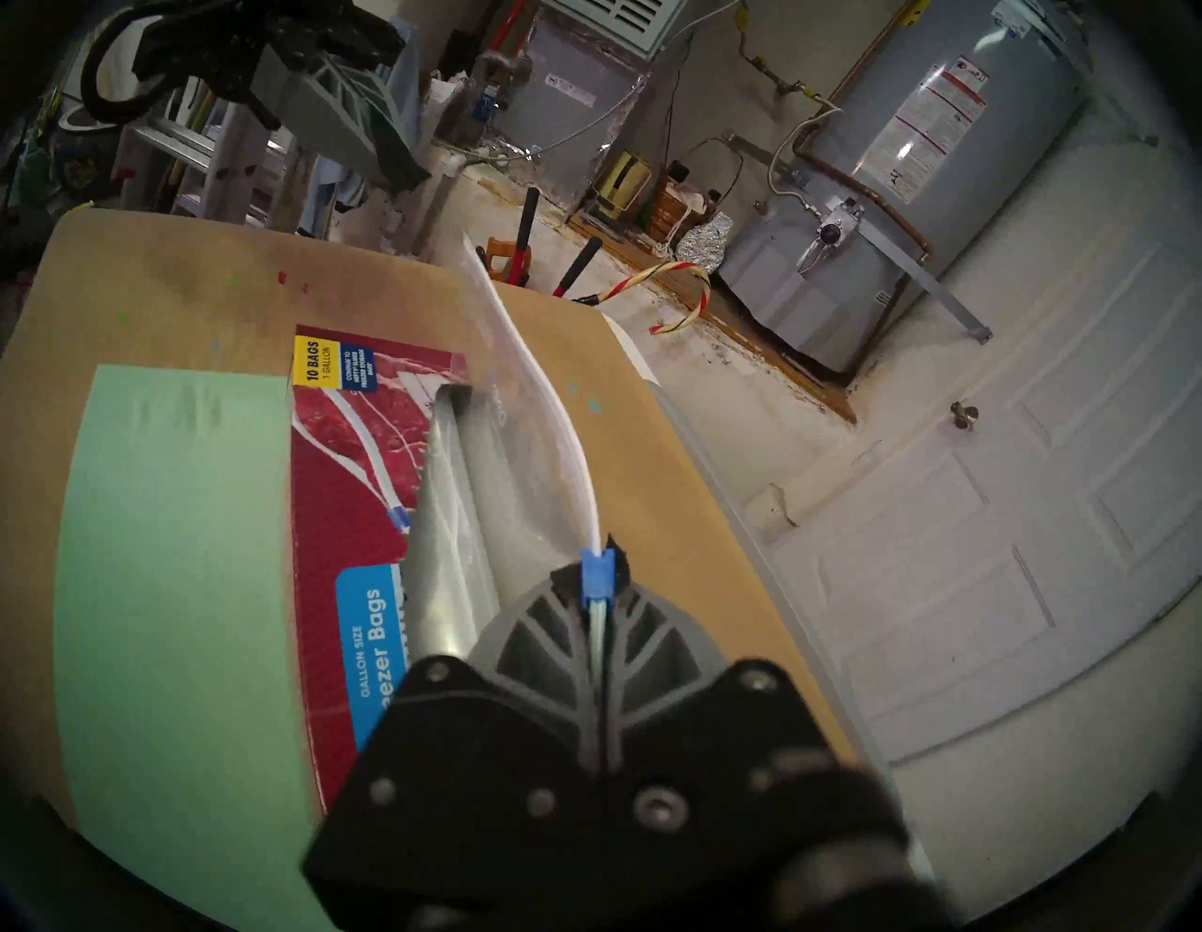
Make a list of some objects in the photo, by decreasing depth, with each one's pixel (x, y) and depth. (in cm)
crumpled aluminum foil: [704, 245], 149.6 cm
gray water heater: [933, 136], 102.5 cm

